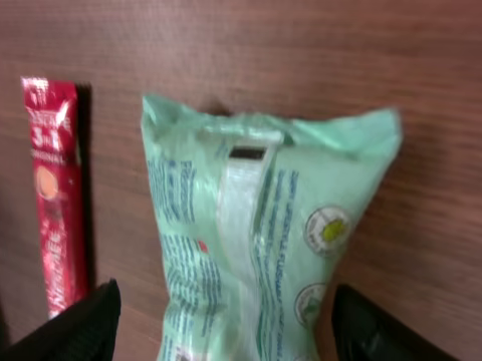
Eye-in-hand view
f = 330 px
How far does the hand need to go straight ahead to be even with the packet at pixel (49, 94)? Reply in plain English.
For the fingertips to be even with the packet at pixel (49, 94), the arm must advance 3.2 inches.

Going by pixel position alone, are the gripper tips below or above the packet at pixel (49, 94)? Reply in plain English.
In the photo, the gripper tips are below the packet at pixel (49, 94).

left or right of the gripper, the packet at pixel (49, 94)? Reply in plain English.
The lateral correction needed for the packet at pixel (49, 94) is to the left.

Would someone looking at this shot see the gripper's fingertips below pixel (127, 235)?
Yes.

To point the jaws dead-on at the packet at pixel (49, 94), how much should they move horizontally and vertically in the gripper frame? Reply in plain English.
The in-plane displacement from the gripper axis to the packet at pixel (49, 94) amounts to 3.2 inches left and 1.8 inches up.

